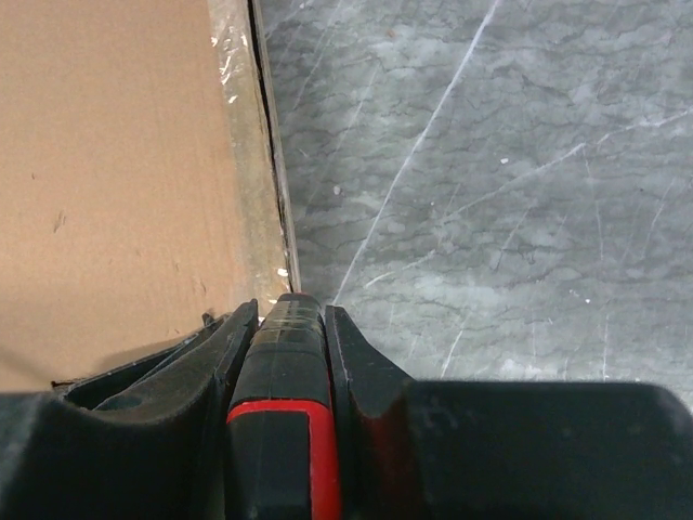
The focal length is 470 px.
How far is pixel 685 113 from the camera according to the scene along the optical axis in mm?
282

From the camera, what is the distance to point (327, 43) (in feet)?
0.896

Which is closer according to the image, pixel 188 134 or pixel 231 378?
pixel 231 378

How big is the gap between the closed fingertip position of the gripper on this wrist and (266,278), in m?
0.073

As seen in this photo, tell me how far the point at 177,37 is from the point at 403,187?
0.144 metres

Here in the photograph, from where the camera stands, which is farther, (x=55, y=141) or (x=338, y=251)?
(x=338, y=251)

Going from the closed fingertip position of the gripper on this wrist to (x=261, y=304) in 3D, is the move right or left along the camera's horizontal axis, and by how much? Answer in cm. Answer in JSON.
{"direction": "left", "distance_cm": 2.3}

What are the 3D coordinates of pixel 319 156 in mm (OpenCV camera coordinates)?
(-16, -61, 277)

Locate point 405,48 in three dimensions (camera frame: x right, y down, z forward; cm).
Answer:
(3.4, -12.3, 27.5)

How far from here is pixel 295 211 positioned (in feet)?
0.911

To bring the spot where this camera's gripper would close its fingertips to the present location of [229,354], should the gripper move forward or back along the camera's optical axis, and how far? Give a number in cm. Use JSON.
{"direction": "back", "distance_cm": 4.9}

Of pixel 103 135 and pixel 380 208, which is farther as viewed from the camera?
pixel 380 208

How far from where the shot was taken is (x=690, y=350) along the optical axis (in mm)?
290

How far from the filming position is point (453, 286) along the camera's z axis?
28.3 cm

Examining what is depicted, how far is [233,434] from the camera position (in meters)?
0.074

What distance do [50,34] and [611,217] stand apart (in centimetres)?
31.1

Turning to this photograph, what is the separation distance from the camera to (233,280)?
0.705 ft

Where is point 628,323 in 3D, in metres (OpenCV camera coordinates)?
(0.166, 0.037, 0.288)

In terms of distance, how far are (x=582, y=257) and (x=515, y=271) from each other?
39 millimetres

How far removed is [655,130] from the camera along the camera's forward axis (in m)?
0.282

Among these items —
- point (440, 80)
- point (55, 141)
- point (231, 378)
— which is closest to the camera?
point (231, 378)

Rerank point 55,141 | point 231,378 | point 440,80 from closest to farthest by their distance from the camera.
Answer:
point 231,378 → point 55,141 → point 440,80

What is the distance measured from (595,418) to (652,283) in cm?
30.0

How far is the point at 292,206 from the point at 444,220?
3.53 inches

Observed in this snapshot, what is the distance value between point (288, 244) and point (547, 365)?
173 millimetres

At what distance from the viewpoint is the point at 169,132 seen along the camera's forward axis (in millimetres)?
210

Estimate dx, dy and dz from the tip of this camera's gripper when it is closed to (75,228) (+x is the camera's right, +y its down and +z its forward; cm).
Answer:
(-11.0, -3.3, 6.1)
